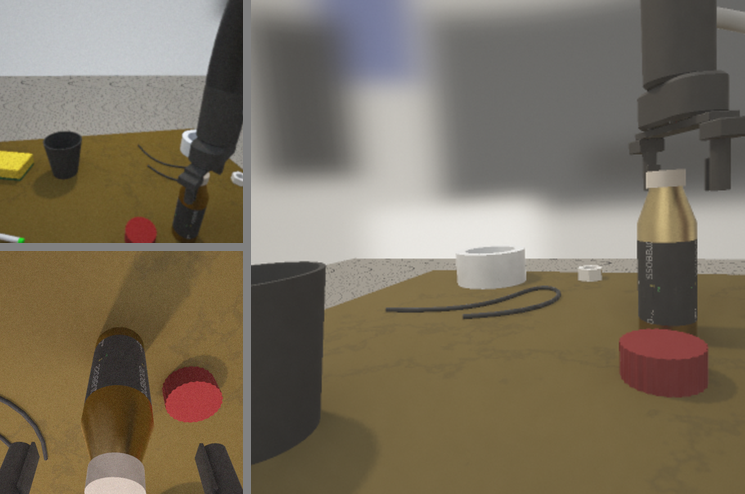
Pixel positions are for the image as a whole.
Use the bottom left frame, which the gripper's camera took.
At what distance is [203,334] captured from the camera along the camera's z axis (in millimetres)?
220

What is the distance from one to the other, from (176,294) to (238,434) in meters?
0.194

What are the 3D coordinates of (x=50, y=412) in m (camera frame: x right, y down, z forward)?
(-0.083, 0.047, 0.281)

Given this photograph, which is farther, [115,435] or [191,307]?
[191,307]

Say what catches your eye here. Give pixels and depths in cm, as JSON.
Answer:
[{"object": "bottle", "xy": [117, 414], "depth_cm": 13.4}, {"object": "cap", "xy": [191, 395], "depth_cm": 23.1}]

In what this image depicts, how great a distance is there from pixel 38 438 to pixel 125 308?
8.07 inches

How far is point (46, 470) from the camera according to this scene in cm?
35.0

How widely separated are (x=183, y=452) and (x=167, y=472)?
0.047 metres

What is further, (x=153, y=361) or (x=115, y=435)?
(x=153, y=361)

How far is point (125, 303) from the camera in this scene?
8.04 inches

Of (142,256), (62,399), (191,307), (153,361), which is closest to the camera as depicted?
(142,256)

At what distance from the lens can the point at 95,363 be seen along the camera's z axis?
184mm

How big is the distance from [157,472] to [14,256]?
313mm

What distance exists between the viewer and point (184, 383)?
0.223 m

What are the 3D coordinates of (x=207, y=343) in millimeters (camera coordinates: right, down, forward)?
(79, -27, 226)

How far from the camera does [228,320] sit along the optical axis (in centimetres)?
21.3

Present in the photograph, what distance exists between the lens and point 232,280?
7.59 inches

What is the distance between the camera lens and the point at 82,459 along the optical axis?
13.15 inches
